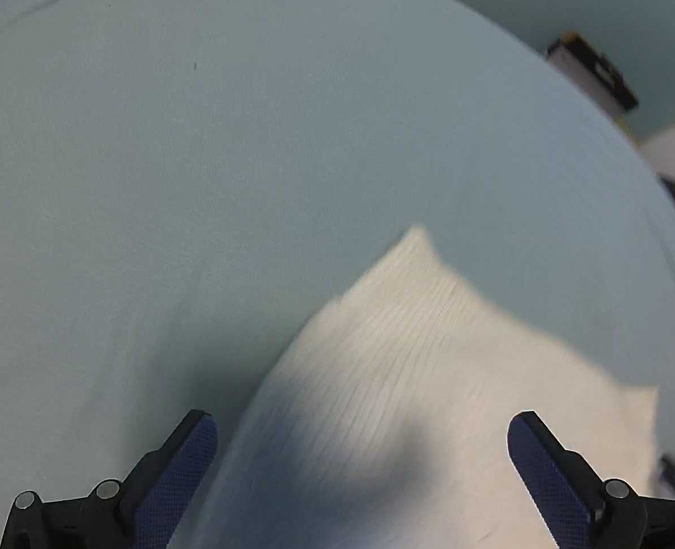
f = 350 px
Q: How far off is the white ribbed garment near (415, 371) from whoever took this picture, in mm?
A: About 200mm.
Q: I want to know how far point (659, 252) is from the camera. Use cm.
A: The depth is 42.2cm.
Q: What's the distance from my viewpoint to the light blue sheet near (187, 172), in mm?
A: It's 197mm away.
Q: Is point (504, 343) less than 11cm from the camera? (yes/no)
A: no
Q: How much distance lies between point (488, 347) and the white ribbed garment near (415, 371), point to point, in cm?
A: Estimated: 6.5cm.
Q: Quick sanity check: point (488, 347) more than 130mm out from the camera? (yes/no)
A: yes
